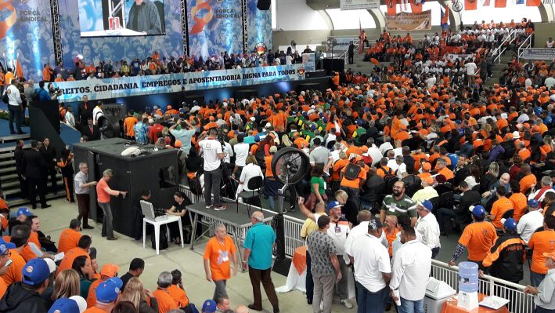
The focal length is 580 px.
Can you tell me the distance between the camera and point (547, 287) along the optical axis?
573 cm

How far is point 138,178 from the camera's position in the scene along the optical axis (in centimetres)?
994

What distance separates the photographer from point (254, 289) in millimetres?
7378

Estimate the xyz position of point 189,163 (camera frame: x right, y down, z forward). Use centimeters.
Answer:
(-169, 13, 1100)

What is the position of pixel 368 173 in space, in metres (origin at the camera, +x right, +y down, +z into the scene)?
(1.51, 0.28, 9.75)

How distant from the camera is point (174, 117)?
14966mm

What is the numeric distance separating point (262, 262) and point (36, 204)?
7.24m

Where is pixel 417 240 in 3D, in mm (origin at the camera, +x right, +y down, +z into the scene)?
(1484, 887, 6247)

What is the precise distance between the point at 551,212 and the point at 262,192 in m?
5.11

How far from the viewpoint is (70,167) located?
12.3m

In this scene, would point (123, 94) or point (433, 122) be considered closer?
point (433, 122)

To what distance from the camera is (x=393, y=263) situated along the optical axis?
6290 mm

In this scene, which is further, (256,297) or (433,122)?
(433,122)

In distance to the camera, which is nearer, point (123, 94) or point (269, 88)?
point (123, 94)

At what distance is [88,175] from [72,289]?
663 centimetres

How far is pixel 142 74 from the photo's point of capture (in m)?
21.5

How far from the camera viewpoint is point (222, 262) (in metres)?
6.81

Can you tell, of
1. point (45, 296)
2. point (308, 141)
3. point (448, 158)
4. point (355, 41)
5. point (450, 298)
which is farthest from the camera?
point (355, 41)

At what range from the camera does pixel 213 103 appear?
17527 mm

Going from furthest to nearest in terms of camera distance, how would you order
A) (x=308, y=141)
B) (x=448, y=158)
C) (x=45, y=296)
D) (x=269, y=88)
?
(x=269, y=88) > (x=308, y=141) > (x=448, y=158) > (x=45, y=296)

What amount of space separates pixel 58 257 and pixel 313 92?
1505 centimetres

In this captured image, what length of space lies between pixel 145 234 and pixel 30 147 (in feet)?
16.0

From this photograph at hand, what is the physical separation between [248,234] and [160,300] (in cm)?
211
